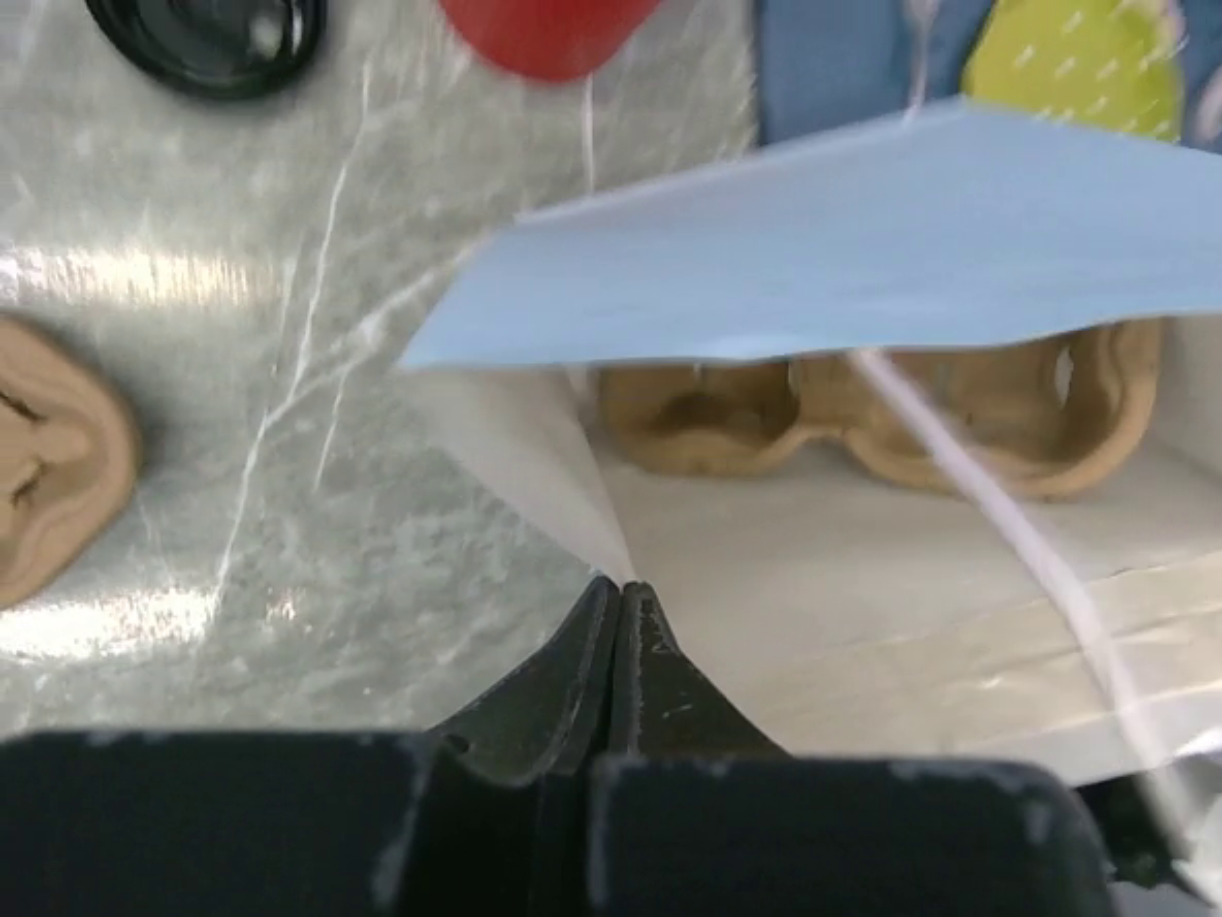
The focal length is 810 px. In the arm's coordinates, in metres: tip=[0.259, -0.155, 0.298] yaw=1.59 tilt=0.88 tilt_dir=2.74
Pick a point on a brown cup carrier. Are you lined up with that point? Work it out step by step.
Brown cup carrier: at (71, 453)
Where the gripper would land if lowered vertically: (399, 481)
Error right in the picture ~ -0.133 m
Error up in the picture ~ 0.017 m
Picture right, in the arm's axes = (cos(yaw), sin(yaw)) = (cos(1.59), sin(1.59)) = (-0.019, 1.000)
Picture up, in the arm's axes = (-sin(yaw), cos(yaw)) = (-1.000, -0.019)
Move = error right * picture right + error up * picture up = -0.133 * (-0.019, 1.000) + 0.017 * (-1.000, -0.019) = (-0.014, -0.133) m
Goal = tip + move = (0.259, -0.155) + (-0.014, -0.133) = (0.245, -0.288) m
Length of the move = sqrt((-0.014)**2 + (-0.133)**2) = 0.134 m
Lined up (within 0.02 m)? 0.134 >= 0.02, so no
